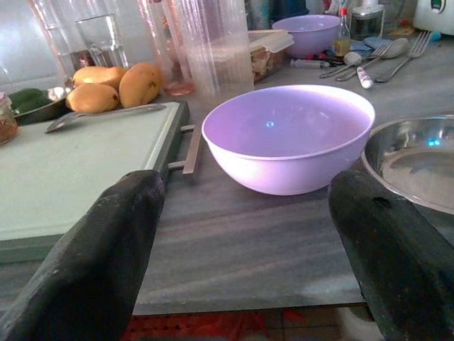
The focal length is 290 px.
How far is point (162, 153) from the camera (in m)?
0.309
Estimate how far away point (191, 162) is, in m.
0.297
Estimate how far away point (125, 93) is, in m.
0.462
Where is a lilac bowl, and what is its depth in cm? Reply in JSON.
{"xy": [287, 135], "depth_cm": 28.5}
